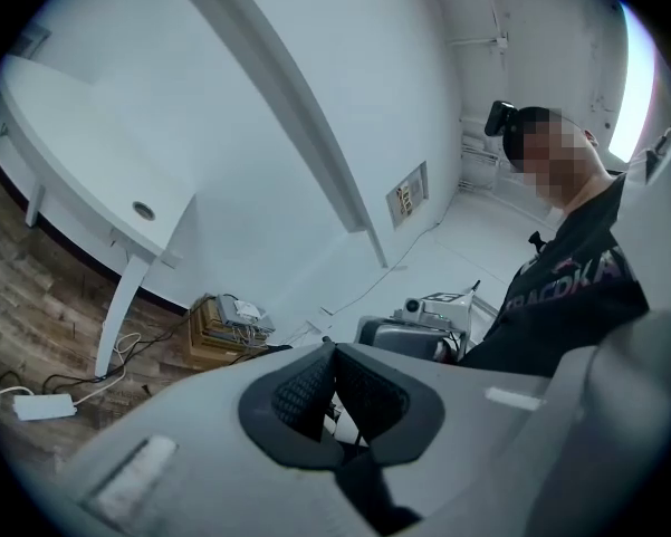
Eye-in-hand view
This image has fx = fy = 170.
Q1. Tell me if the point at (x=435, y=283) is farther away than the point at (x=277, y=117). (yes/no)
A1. Yes.

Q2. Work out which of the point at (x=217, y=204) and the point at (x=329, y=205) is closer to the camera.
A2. The point at (x=217, y=204) is the nearer one.

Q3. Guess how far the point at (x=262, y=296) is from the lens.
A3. 1.20 m.

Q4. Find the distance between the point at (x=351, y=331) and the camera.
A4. Looks like 1.67 m.

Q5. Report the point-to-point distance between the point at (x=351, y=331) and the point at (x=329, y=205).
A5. Roughly 1.22 m in a straight line.

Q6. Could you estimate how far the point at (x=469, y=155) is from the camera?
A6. 1.42 m or so.

